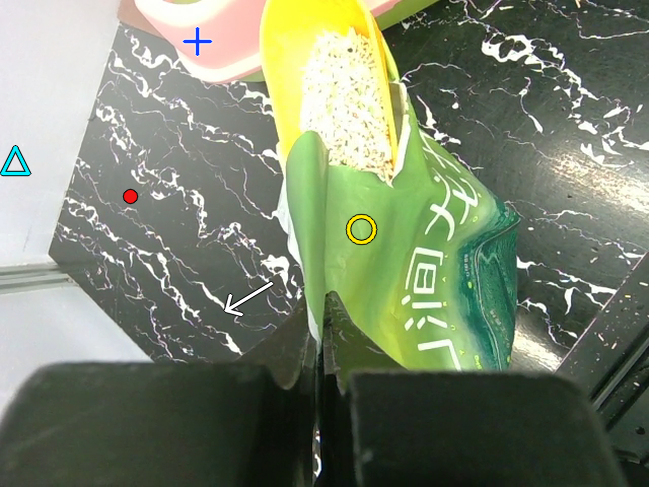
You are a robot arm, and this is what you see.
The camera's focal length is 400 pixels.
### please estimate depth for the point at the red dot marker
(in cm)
Looks like 57.9 cm.

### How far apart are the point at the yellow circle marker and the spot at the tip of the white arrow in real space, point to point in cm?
Roughly 38.4 cm.

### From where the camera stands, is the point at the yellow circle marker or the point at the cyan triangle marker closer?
Pretty sure it's the point at the yellow circle marker.

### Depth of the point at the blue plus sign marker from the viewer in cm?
34.8 cm, roughly.

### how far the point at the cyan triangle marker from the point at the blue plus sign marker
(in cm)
Somewhere around 40.4 cm.

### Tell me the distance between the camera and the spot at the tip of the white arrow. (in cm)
Somewhere near 50.6 cm.

